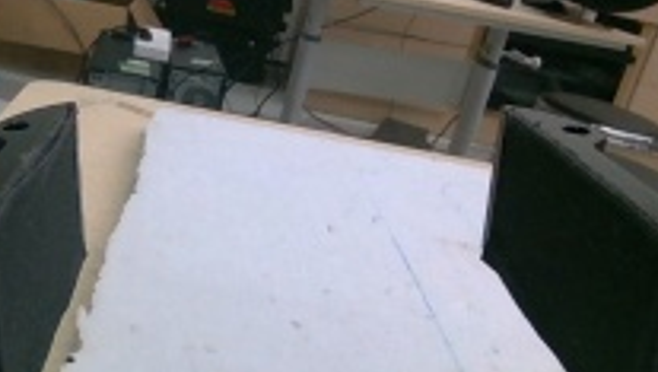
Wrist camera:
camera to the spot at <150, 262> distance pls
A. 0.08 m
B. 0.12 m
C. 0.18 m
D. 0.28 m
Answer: D. 0.28 m
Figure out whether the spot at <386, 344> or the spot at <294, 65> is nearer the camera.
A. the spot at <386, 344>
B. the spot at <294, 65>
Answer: A. the spot at <386, 344>
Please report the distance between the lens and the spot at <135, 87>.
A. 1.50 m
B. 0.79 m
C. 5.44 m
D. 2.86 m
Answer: A. 1.50 m
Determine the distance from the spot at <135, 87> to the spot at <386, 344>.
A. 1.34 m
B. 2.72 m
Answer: A. 1.34 m
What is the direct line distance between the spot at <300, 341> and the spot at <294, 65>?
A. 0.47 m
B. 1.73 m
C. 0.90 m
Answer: B. 1.73 m
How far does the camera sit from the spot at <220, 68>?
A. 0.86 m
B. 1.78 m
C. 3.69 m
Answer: B. 1.78 m
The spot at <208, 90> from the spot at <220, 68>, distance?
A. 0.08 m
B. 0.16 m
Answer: A. 0.08 m
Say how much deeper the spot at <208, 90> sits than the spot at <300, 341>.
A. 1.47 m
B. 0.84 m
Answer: A. 1.47 m
